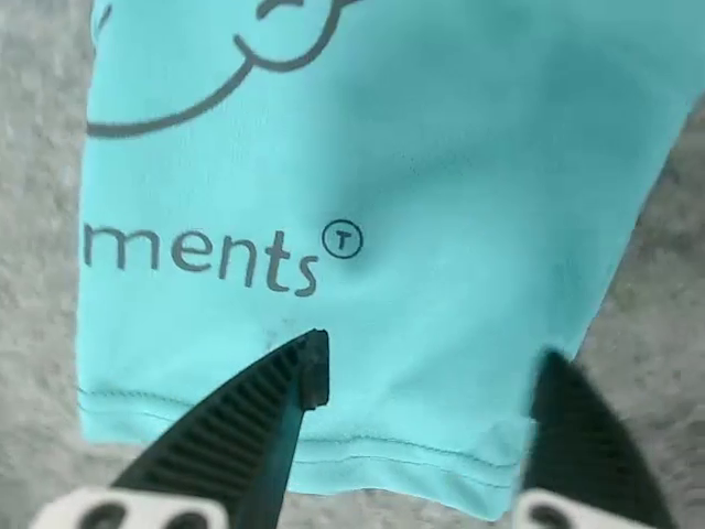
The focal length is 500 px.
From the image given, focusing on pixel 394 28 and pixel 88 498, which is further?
pixel 394 28

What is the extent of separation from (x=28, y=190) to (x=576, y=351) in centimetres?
18.4

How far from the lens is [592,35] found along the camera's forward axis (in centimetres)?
12.5

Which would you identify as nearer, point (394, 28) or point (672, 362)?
point (394, 28)

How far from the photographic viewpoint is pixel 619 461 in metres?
0.08

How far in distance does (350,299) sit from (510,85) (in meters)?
0.07

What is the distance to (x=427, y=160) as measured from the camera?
0.14 meters

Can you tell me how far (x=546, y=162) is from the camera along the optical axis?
0.14 meters

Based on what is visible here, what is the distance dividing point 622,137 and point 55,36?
16.1 centimetres

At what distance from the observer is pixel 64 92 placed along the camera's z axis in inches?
5.92

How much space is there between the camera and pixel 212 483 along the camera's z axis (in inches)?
3.19

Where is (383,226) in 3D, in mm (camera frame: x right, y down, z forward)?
(10, -9, 142)

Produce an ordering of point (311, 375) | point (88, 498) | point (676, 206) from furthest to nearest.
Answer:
1. point (676, 206)
2. point (311, 375)
3. point (88, 498)

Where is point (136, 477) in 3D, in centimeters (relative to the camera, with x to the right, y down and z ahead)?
(-3.3, 3.5, 8.0)

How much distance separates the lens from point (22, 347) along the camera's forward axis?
7.47 inches

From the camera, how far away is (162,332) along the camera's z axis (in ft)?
0.51

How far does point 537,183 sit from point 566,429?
70 mm

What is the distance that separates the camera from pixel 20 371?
0.639 feet

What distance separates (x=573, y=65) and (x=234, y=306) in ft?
0.38

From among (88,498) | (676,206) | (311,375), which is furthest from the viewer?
(676,206)

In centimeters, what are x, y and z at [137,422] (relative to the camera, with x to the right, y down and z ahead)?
(-6.8, 5.3, 16.4)

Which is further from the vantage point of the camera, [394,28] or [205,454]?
[394,28]

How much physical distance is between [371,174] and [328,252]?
26 mm
